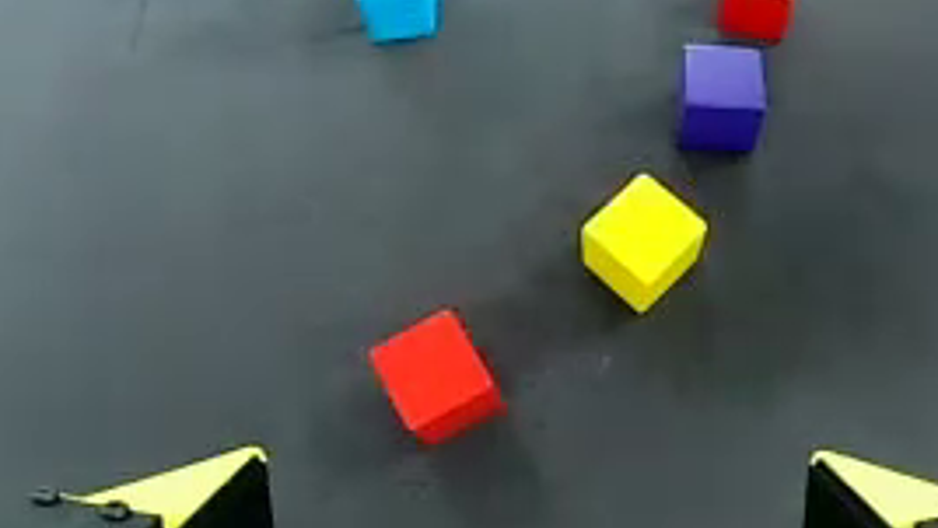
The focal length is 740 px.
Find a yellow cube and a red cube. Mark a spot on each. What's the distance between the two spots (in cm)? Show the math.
Yellow cube: at (645, 239), depth: about 24.0 cm
Red cube: at (442, 389), depth: about 22.0 cm
Offset across the image: about 7.9 cm
Depth offset = 24.0 - 22.0 = 2.0 cm
Total distance = sqrt(offset across the image^2 + depth offset^2) = sqrt(7.9^2 + 2.0^2) = 8.1 cm
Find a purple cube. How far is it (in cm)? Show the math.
Position in the image: (722, 75)
Edges: (718, 152), (727, 47)
Apparent size = sqrt((727 - 718)^2 + (152 - 47)^2) = 105 px
True size: about 4.0 cm
Distance from the camera = focal length * true size / apparent size = 740 * 4.0 / 105 = 28.2 cm
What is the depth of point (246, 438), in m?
0.244
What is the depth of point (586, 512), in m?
0.226
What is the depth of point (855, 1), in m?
0.321
